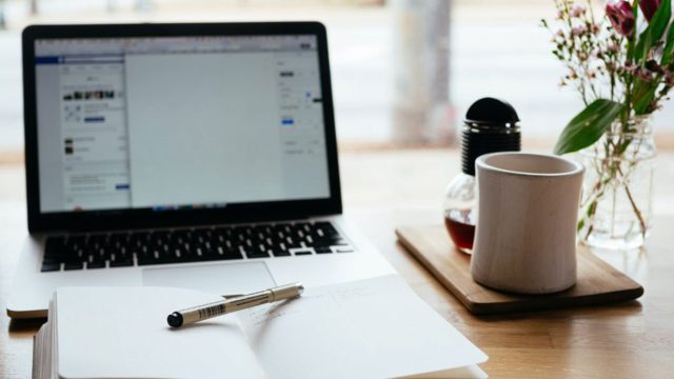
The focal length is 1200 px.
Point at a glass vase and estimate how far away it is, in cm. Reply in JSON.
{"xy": [618, 186], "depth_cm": 110.9}
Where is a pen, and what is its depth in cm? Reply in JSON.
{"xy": [233, 304], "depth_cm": 91.0}
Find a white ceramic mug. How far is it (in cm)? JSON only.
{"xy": [527, 222], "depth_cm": 97.1}
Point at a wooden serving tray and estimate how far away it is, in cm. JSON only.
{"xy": [495, 301], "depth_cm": 98.2}
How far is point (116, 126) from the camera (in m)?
1.166
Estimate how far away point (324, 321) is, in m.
0.910
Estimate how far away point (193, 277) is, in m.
1.038
